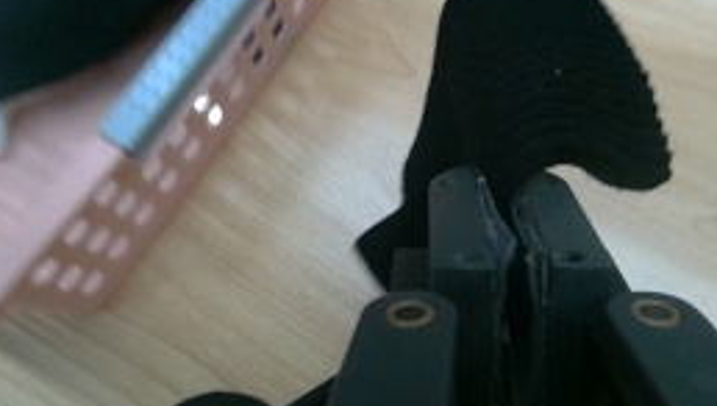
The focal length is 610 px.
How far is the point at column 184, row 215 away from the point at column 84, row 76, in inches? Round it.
approx. 3 inches
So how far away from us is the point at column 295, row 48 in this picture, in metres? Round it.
approx. 0.28 metres
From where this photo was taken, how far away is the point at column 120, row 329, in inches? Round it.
approx. 10 inches
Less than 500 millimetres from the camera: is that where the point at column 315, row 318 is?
yes
